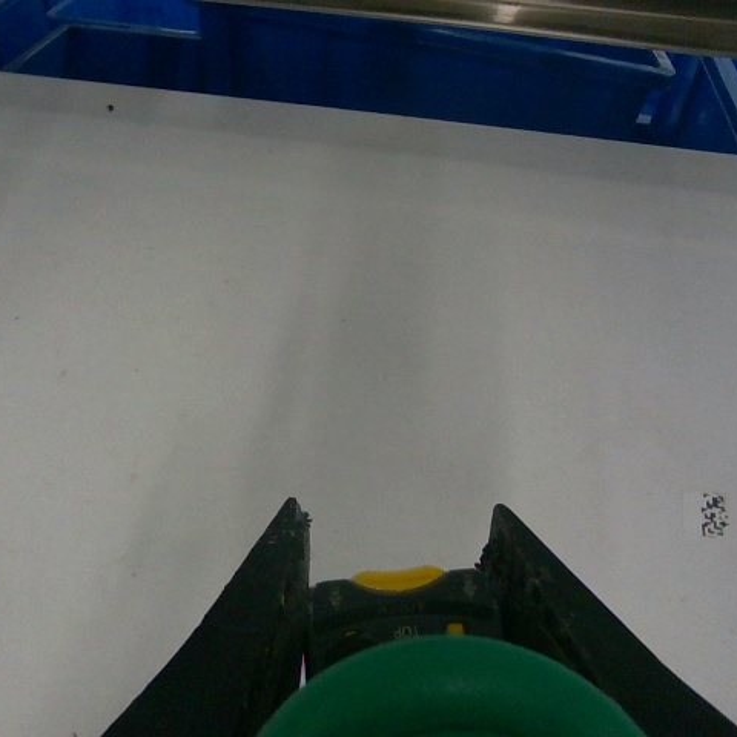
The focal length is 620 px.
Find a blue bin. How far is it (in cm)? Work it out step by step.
Position in the image: (485, 77)
Opposite edges: (205, 46), (649, 96)
Size in the image = √((649 - 205)² + (96 - 46)²) = 447 px
Actual size ≈ 46.6 cm
Distance from the camera = focal length × actual size / size in the image = 620 × 46.6 / 447 = 64.6 cm
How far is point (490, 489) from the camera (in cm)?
25.0
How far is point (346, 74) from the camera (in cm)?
63.4
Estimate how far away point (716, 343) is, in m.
0.29
